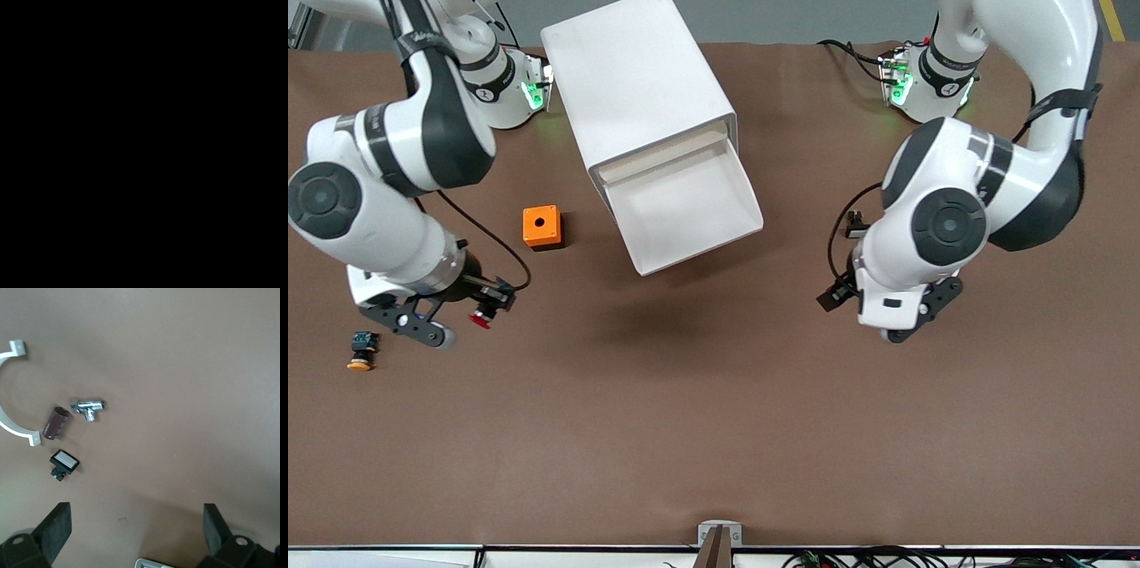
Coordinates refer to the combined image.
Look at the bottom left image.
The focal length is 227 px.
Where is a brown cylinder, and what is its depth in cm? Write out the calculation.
Pixel: (57, 422)
Opposite edges: (48, 439), (63, 408)
Apparent span = sqrt((63 - 48)**2 + (439 - 408)**2) = 34 px
Real span ~ 6.7 cm
Distance = focal length * real span / apparent span = 227 * 6.7 / 34 = 44.7 cm
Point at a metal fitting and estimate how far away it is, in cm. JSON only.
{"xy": [90, 408], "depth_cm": 40.9}
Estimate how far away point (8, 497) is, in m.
0.533
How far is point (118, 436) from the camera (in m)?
0.439
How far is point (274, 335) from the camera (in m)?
0.344
